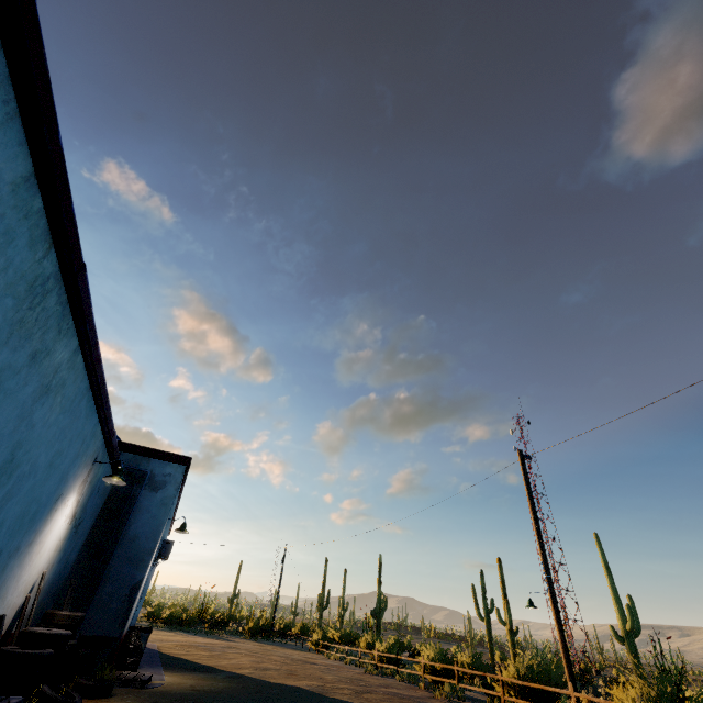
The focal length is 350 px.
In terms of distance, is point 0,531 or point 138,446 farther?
point 138,446

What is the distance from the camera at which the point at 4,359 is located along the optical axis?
3.28m

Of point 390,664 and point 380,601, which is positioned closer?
point 390,664

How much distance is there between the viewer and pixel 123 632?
8.35m

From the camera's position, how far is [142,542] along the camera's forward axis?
9156 millimetres

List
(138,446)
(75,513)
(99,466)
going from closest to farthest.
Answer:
1. (75,513)
2. (99,466)
3. (138,446)

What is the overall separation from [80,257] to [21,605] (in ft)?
20.8

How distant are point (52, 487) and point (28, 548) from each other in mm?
958

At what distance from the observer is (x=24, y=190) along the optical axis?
2.79m

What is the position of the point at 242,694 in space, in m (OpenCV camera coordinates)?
(-2.49, 7.81, 8.00)

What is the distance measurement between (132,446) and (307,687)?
8.36 m

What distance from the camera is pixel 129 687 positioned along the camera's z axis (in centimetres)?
757

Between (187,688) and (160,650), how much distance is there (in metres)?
10.3

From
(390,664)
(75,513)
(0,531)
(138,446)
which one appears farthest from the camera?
(390,664)

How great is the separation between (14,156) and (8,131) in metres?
0.18

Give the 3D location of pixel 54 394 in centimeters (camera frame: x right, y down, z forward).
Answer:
(-378, 55, 447)

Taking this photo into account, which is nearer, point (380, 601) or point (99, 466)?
point (99, 466)

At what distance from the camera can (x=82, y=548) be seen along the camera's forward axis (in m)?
8.60

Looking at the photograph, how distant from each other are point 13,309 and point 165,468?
844 centimetres

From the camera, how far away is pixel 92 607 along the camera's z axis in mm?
8133

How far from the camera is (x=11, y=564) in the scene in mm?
4984

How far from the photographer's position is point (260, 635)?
37281 mm

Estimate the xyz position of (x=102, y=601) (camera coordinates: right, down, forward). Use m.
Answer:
(-5.84, 5.87, 8.26)
